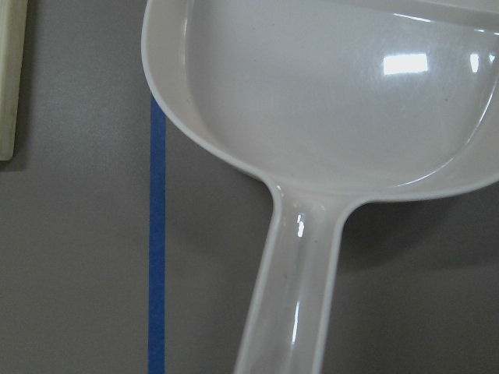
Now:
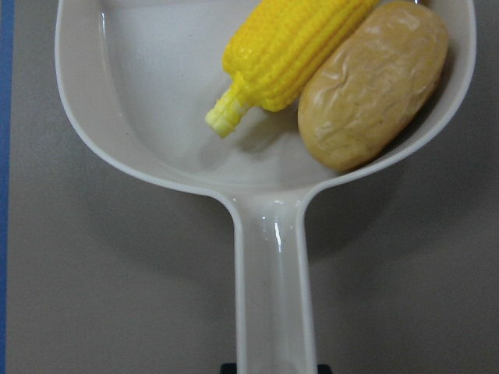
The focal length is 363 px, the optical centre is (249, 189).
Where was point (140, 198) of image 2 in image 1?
hidden
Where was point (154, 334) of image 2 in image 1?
out of view
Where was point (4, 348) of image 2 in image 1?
out of view
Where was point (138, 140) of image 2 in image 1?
hidden
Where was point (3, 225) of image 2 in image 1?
[161, 289]
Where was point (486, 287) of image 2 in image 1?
out of view
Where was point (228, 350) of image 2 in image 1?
out of view
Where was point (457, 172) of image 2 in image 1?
out of view
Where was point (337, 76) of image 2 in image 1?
out of view
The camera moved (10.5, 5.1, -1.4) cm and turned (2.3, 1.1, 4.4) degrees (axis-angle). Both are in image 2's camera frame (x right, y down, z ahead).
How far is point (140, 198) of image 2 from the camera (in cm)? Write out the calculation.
In image 1: hidden, so can't triangulate
Estimated depth ≈ 22.7 cm
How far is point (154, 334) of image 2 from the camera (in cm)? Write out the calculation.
In image 1: out of view, so can't triangulate
Estimated depth ≈ 21.1 cm
